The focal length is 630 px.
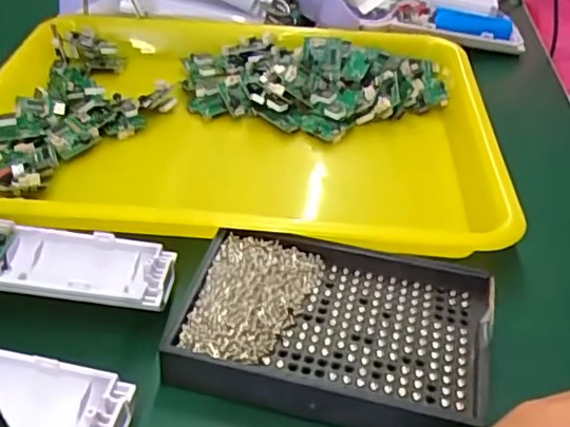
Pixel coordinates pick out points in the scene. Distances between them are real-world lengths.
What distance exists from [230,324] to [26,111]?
0.23 m

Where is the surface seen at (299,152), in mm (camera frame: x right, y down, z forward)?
(9, -41, 423)

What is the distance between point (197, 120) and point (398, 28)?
18.6cm

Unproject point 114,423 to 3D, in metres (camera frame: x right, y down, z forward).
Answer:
(-0.064, 0.079, 0.231)

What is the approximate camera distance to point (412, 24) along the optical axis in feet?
1.68

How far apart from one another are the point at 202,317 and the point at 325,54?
0.24 meters

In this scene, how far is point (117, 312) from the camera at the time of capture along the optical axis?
0.937 feet

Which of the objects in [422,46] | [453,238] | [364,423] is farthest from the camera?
[422,46]

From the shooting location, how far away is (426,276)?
310mm

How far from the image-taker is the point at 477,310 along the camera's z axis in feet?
0.98

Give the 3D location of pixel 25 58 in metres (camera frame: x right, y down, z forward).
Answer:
(-0.194, -0.116, 0.468)

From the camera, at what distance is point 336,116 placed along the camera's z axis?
1.392 ft

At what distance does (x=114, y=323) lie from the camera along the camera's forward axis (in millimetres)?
286

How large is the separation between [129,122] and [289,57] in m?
0.13

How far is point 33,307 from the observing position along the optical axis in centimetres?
28.3

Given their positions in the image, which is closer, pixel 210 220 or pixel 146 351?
pixel 146 351

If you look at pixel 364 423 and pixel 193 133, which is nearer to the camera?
pixel 364 423

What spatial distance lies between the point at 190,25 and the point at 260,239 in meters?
0.25

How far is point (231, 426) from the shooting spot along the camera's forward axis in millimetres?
266

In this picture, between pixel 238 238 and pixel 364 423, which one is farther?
pixel 238 238

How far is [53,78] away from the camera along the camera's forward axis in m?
0.43

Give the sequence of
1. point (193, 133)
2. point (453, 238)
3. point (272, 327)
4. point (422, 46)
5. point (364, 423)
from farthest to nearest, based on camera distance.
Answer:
point (422, 46)
point (193, 133)
point (453, 238)
point (272, 327)
point (364, 423)

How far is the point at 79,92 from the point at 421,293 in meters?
0.27
